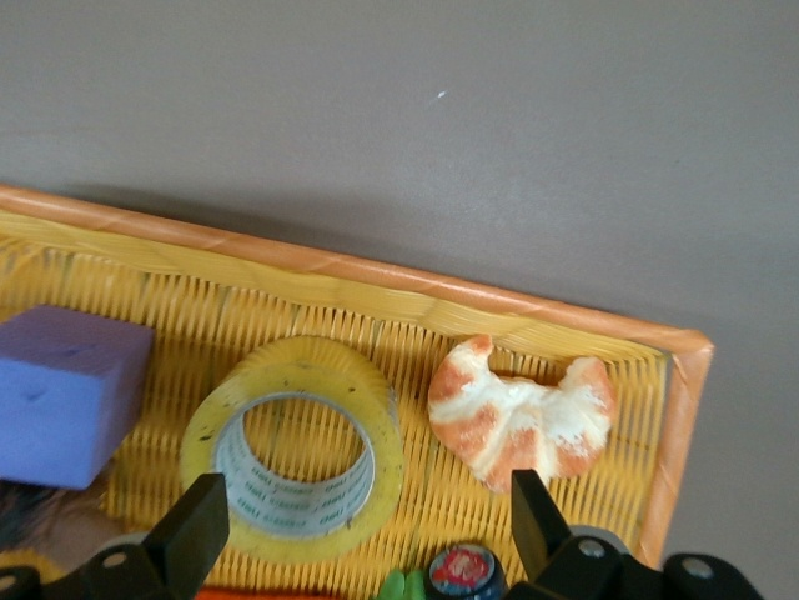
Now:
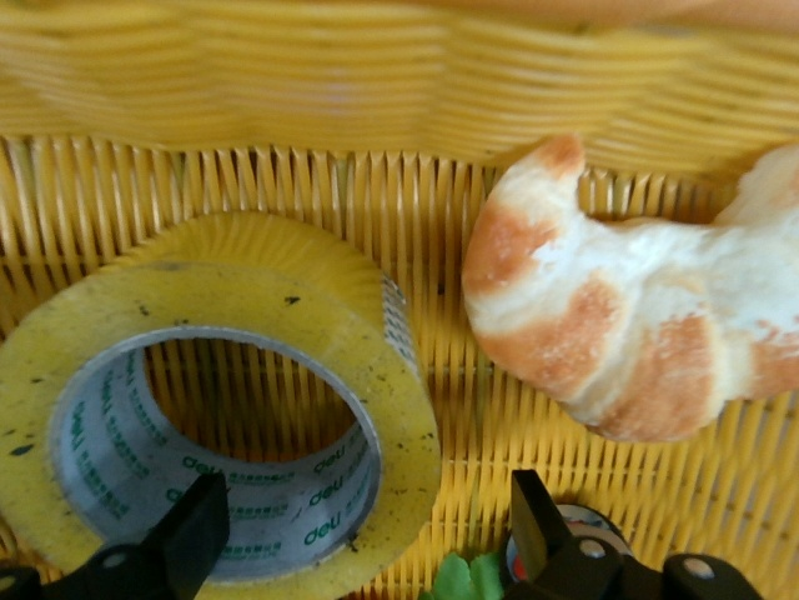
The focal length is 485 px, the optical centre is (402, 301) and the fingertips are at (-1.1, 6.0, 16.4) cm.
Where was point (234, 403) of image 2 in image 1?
[286, 442]
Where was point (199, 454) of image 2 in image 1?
[260, 468]
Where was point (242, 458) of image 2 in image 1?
[283, 476]
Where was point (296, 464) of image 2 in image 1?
[314, 485]
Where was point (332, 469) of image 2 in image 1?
[337, 489]
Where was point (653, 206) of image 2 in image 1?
[533, 371]
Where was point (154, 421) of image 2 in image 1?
[242, 443]
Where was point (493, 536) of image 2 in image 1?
[424, 561]
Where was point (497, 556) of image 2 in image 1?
[423, 573]
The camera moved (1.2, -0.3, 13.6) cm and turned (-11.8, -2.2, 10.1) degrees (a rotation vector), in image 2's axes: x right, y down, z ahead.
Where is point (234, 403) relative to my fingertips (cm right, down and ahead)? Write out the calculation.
In image 1: (286, 442)
Lens distortion: small
With the camera's turn undone = (286, 442) rotated by (11.8, 2.2, -10.1) degrees = (326, 354)
Shift in x = 326 - 234 = 92 px
Pixels from centre = 326 - 402 = -76 px
Depth = (focal length × move right - pixels from centre × move ahead) / shift = (485 × 1.2 - (-76) × 13.6) / 92 = (582 - (-1033.6)) / 92 = 1615.6 / 92 = 17.6 cm
Right of the camera = (x - centre x) × depth / focal length = (234 - 402) × 17.6 / 485 = -6.1 cm
Down from the camera = (y - centre y) × depth / focal length = (403 - 301) × 17.6 / 485 = 3.7 cm
From the fingertips = (right, down, depth) - fingertips = (-6.1, 3.7, 17.6) - (-1.1, 6.0, 16.4) = (-5.0, -2.3, 1.2) cm
Between the fingers? no
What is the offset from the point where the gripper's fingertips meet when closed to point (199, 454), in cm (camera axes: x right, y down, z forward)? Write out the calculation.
In image 1: (260, 468)
Lens distortion: small
With the camera's turn undone = (260, 468) rotated by (11.8, 2.2, -10.1) degrees = (308, 381)
Shift in x = 308 - 199 = 109 px
Pixels from centre = 308 - 402 = -94 px
Depth = (focal length × move right - pixels from centre × move ahead) / shift = (485 × 1.2 - (-94) × 13.6) / 109 = (582 - (-1278.4)) / 109 = 1860.4 / 109 = 17.1 cm
Right of the camera = (x - centre x) × depth / focal length = (199 - 402) × 17.1 / 485 = -7.2 cm
Down from the camera = (y - centre y) × depth / focal length = (454 - 301) × 17.1 / 485 = 5.4 cm
From the fingertips = (right, down, depth) - fingertips = (-7.2, 5.4, 17.1) - (-1.1, 6.0, 16.4) = (-6.1, -0.6, 0.7) cm
Between the fingers? no
